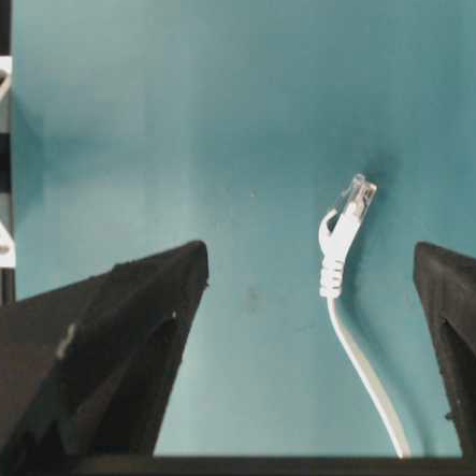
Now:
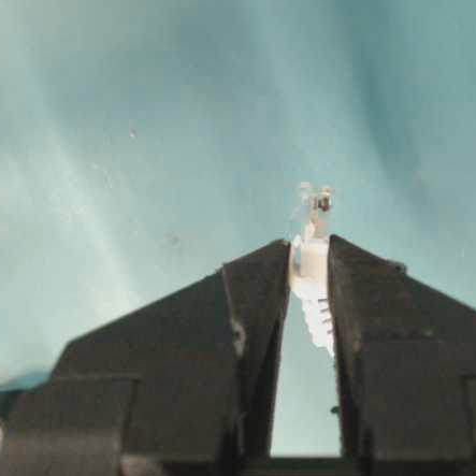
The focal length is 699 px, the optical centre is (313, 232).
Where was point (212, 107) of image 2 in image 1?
[322, 201]
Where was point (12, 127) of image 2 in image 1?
[147, 161]
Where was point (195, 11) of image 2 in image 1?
[337, 119]
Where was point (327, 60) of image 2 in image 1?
[433, 195]
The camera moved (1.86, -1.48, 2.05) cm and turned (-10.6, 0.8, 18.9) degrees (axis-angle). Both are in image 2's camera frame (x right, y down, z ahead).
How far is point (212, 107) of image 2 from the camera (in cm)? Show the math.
Same point in image 1: (322, 201)
Lens distortion: small
Without the rotation = (322, 201) rotated by (10.6, -0.8, -18.9) degrees = (280, 72)
Parallax in x = 280 - 212 = 68 px
Pixels from centre = 280 - 313 = -33 px
Depth = (focal length · move right - pixels from centre · move ahead) / parallax = (699 · 1.86 - (-33) · 2.05) / 68 = (1300.14 - (-67.65)) / 68 = 1367.79 / 68 = 20.1 cm
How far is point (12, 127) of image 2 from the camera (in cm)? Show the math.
Same point in image 1: (147, 161)
Lens distortion: small
Without the rotation = (147, 161) rotated by (10.6, -0.8, -18.9) degrees = (96, 91)
Parallax in x = 96 - 12 = 84 px
Pixels from centre = 96 - 313 = -217 px
Depth = (focal length · move right - pixels from centre · move ahead) / parallax = (699 · 1.86 - (-217) · 2.05) / 84 = (1300.14 - (-444.85)) / 84 = 1744.99 / 84 = 20.8 cm
